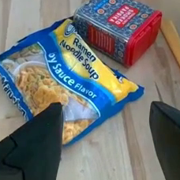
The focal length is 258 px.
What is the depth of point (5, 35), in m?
0.34
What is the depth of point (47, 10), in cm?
36.8
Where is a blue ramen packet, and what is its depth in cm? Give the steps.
Location: (61, 83)
Edge pixels: (20, 110), (96, 56)
Size in pixels = sqrt((96 - 20)**2 + (110 - 56)**2) = 93 px
Real size ~ 9.4 cm
Distance = focal length * real size / size in pixels = 258 * 9.4 / 93 = 26.1 cm
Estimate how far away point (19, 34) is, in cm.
34.2
